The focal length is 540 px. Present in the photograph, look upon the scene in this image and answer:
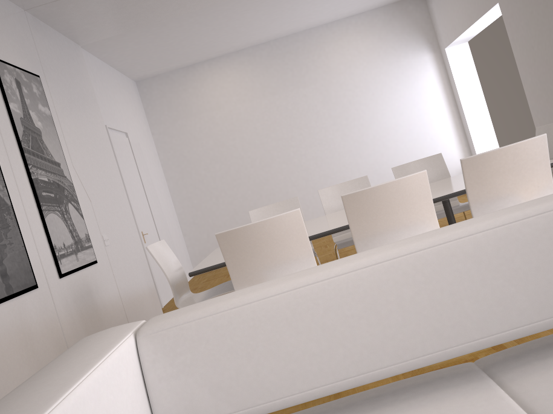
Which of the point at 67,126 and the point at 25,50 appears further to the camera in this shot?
the point at 67,126

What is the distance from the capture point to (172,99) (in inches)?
364

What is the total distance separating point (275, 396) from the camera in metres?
1.19

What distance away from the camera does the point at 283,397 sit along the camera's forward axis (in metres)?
1.18

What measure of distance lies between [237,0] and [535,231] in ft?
20.9

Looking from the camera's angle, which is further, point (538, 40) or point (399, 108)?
point (399, 108)

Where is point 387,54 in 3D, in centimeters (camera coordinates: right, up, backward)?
(190, 263, -910)

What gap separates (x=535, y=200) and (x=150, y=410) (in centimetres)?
103

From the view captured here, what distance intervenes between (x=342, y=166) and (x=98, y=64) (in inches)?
166

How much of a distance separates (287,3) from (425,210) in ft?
18.0

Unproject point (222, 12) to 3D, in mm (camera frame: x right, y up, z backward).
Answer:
(-719, 2600, -7111)

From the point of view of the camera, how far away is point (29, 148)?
426 cm

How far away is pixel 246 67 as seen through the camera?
9178 millimetres

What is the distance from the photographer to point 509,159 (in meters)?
2.79

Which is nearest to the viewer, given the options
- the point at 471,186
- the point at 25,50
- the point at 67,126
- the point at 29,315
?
the point at 471,186

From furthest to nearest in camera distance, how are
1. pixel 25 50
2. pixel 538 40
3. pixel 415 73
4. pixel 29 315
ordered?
pixel 415 73
pixel 538 40
pixel 25 50
pixel 29 315

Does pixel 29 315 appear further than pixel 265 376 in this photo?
Yes

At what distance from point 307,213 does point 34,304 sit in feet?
19.7

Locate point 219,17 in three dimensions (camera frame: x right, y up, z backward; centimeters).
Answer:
(-78, 259, -726)

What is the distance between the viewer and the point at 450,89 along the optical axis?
9098 mm

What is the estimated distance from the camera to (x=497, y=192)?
2.86 meters

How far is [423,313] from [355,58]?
8.48 metres

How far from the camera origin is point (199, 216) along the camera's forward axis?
933 cm
